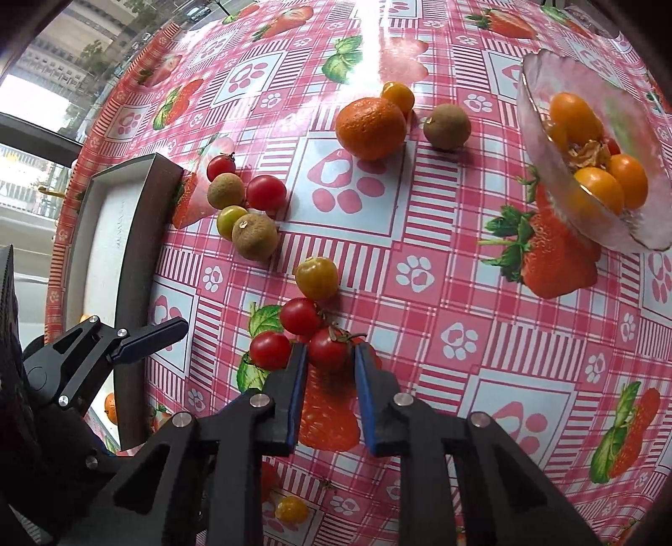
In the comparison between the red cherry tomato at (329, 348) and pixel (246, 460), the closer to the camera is pixel (246, 460).
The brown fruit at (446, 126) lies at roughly 0.104 m from the camera.
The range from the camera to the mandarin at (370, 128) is 0.107 m.
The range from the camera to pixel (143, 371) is 0.184 m.
